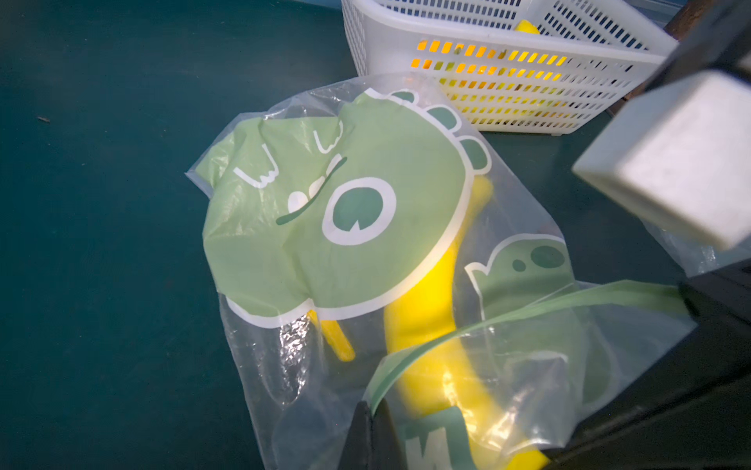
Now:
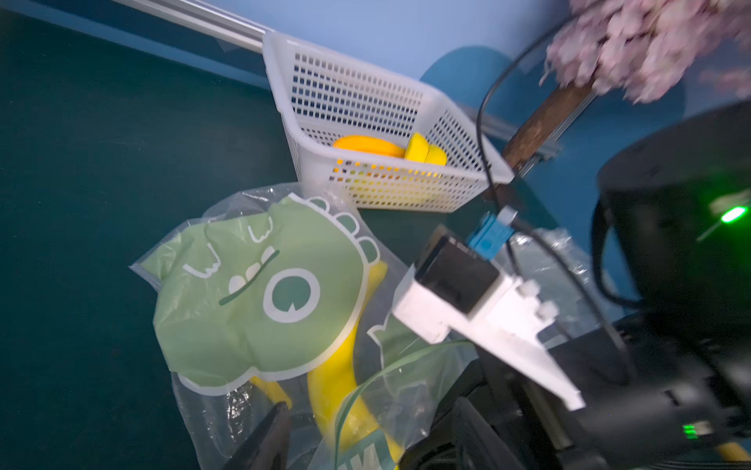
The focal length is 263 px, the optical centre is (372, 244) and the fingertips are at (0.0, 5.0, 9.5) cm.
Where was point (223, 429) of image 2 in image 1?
[275, 368]
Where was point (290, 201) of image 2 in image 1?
[366, 99]
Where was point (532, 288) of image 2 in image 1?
out of view
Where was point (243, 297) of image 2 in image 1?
[303, 217]
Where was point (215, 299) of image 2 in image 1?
[272, 216]
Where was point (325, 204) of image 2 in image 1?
[412, 95]
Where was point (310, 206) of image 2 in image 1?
[392, 100]
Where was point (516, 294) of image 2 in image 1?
out of view
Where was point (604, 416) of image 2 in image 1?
out of view
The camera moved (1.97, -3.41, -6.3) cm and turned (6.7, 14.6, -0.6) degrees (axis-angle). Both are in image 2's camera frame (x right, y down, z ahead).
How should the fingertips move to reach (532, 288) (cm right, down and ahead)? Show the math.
In image 1: out of view, so can't triangulate
Depth by eye ~ 11.5 cm
Right of the camera = (x - centre x) * depth / focal length = (532 - 372) * 11.5 / 263 = 7.0 cm
Down from the camera = (y - centre y) * depth / focal length = (288 - 244) * 11.5 / 263 = 1.9 cm
Offset = (right, down, depth) - fingertips = (7.0, 1.9, 11.5) - (0.0, 5.0, 9.5) = (7.0, -3.1, 2.0) cm
Is that point where the fingertips would close? no
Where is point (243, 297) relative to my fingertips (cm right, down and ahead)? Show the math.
In image 1: (303, 217)
Lens distortion: small, but non-square pixels can throw off triangulation
Depth by eye ~ 18.6 cm
Right of the camera ~ -9.2 cm
Down from the camera ~ 3.5 cm
Offset = (right, down, depth) - fingertips = (-9.2, 3.5, 18.6) - (0.0, 5.0, 9.5) = (-9.2, -1.5, 9.1) cm
Is that point where the fingertips would close? no
